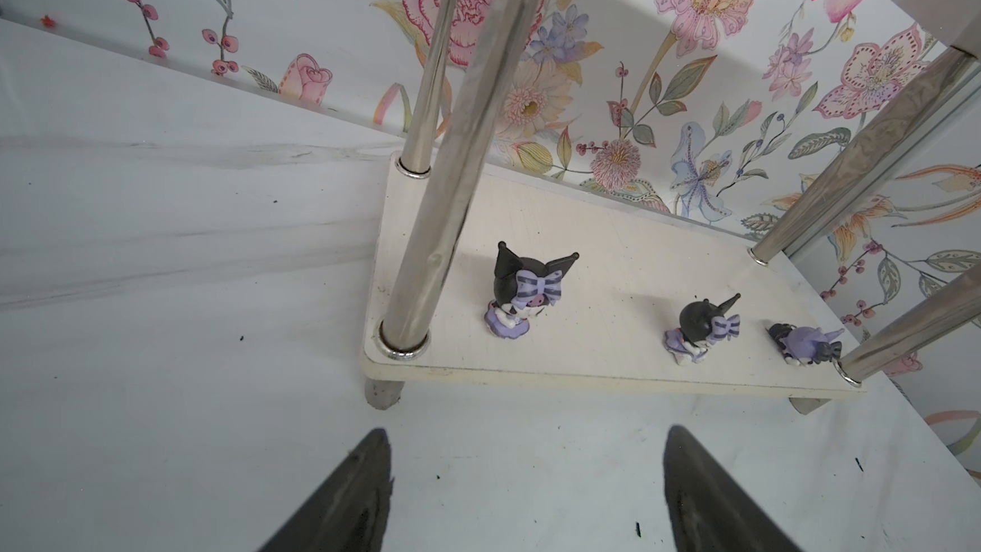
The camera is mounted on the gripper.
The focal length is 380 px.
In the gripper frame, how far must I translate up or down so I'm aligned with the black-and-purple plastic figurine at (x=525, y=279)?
You'd move 2.7 cm down.

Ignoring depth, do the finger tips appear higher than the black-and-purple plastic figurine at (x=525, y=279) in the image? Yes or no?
No.

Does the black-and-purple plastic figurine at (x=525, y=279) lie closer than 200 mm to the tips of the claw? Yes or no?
Yes

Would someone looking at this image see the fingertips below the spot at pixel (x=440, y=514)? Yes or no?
No.

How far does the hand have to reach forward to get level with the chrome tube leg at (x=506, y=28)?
That'd be 6.7 cm.

